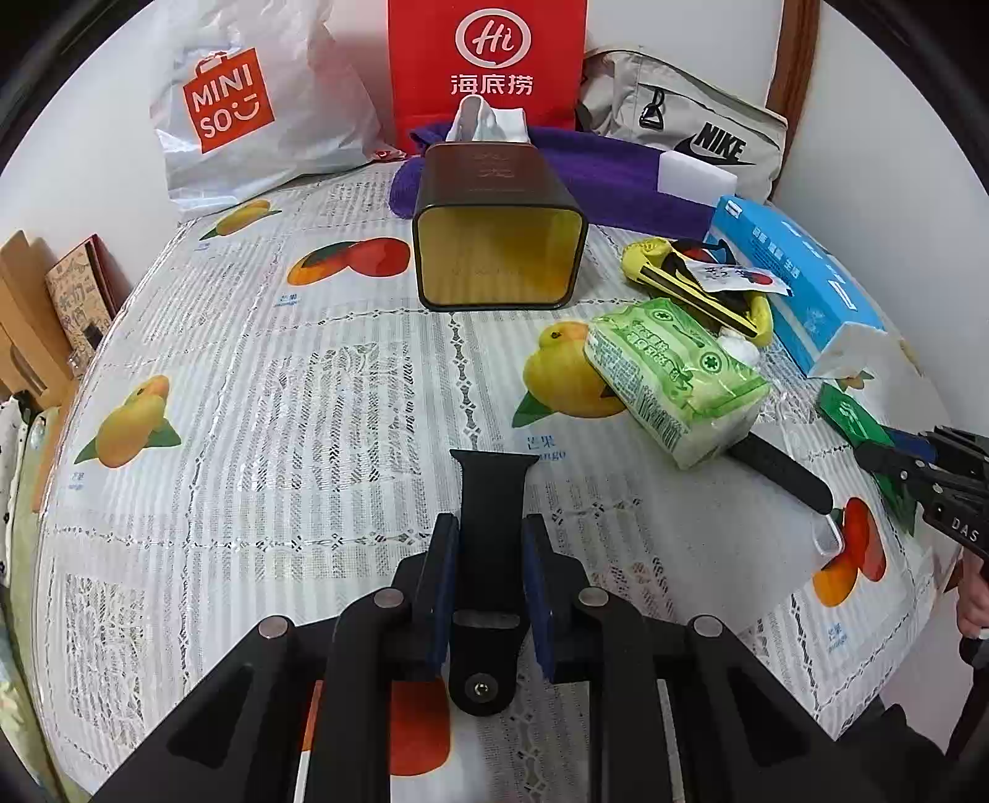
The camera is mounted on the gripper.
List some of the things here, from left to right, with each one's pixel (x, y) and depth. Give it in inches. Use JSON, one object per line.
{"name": "purple towel", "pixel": [412, 180], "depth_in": 9.2}
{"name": "white foam block", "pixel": [687, 177], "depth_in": 11.1}
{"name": "small white packet", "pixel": [713, 278], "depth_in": 7.6}

